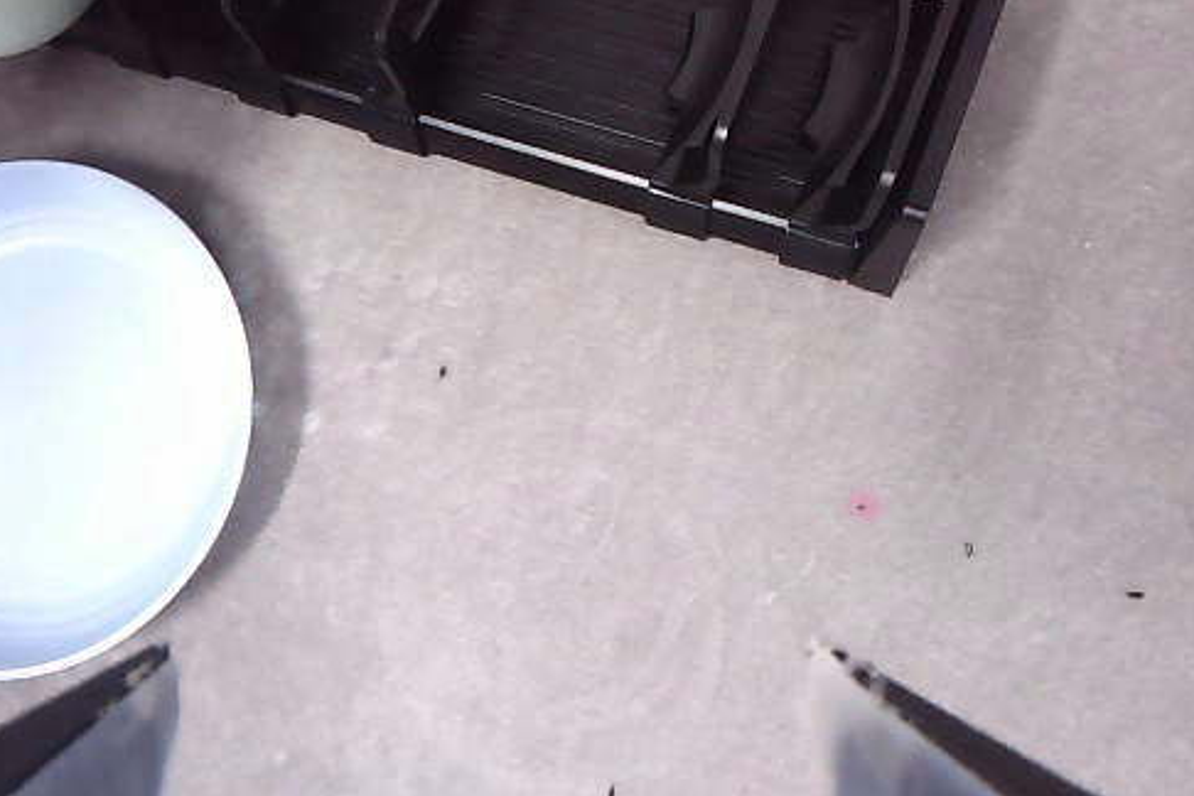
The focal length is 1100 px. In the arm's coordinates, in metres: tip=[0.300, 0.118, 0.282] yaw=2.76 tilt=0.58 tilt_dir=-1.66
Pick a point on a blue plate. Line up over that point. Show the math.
Blue plate: at (15, 418)
Going straight down, the gripper lands at: (649, 668)
Error right in the image ≈ -0.253 m
Error up in the image ≈ 0.097 m
Image right, in the arm's axes = (cos(yaw), sin(yaw)) = (cos(2.76), sin(2.76)) = (-0.928, 0.372)
Image up, in the arm's axes = (-sin(yaw), cos(yaw)) = (-0.372, -0.928)
Move = error right × image right + error up × image up = -0.253 × (-0.928, 0.372) + 0.097 × (-0.372, -0.928) = (0.199, -0.184) m
Goal = tip + move = (0.300, 0.118) + (0.199, -0.184) = (0.499, -0.066) m
Length of the move = √(0.199² + (-0.184)²) = 0.271 m
Lined up already (within 0.02 m)? 0.271 ≥ 0.02, so no
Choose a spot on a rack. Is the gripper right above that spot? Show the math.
Rack: at (573, 20)
Going straight down, the gripper lands at: (649, 668)
Error right in the image ≈ -0.025 m
Error up in the image ≈ 0.241 m
Image right, in the arm's axes = (cos(yaw), sin(yaw)) = (cos(2.76), sin(2.76)) = (-0.928, 0.372)
Image up, in the arm's axes = (-sin(yaw), cos(yaw)) = (-0.372, -0.928)
Move = error right × image right + error up × image up = -0.025 × (-0.928, 0.372) + 0.241 × (-0.372, -0.928) = (-0.066, -0.233) m
Goal = tip + move = (0.300, 0.118) + (-0.066, -0.233) = (0.234, -0.115) m
Length of the move = √((-0.066)² + (-0.233)²) = 0.242 m
Lined up (within 0.02 m)? 0.242 ≥ 0.02, so no
